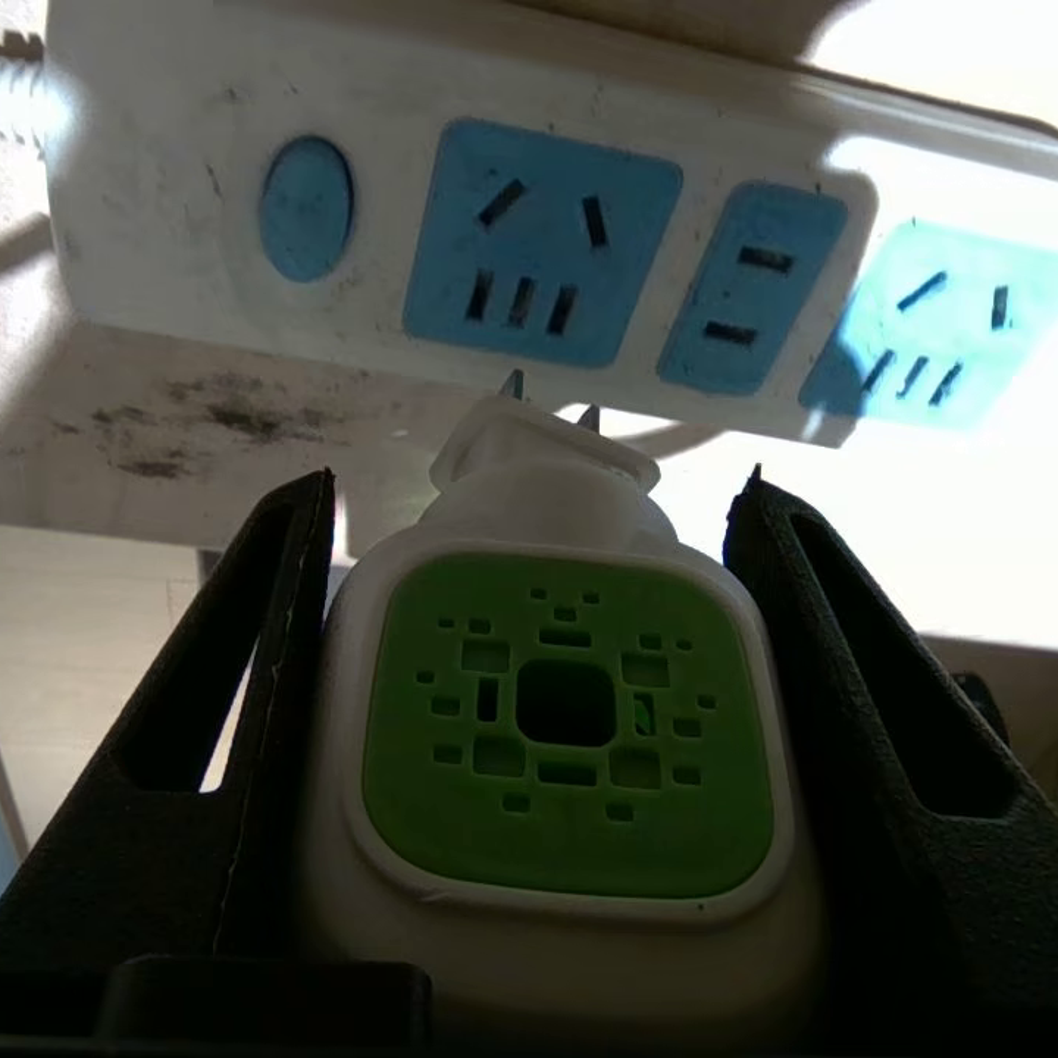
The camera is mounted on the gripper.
If this picture were projected onto a translucent screen, which side would the round blue button at (307,203) be on for someone watching from behind it: left or right?
Answer:
right
Hit the round blue button at (307,203) from its right side, as seen in the image: would it move toward the picture's middle?
Answer:
no
